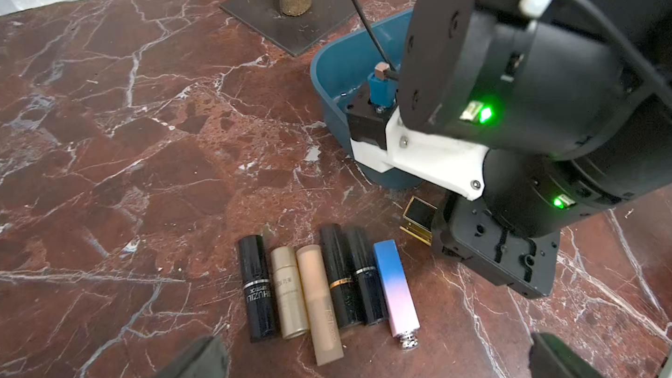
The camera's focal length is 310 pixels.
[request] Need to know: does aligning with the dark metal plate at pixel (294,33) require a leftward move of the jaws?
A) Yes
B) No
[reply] A
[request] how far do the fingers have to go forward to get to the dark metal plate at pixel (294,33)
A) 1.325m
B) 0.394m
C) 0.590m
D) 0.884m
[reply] B
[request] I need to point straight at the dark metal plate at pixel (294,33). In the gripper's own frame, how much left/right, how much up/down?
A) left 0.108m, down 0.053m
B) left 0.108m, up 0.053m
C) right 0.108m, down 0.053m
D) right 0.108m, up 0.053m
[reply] B
